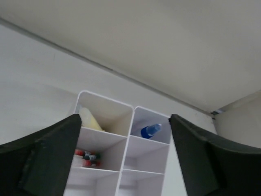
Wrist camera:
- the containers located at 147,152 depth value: 34.1 centimeters
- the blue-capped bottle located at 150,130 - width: 1.9 centimeters
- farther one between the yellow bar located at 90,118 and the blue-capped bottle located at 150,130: The blue-capped bottle
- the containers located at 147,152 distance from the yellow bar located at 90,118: 16.4 centimeters
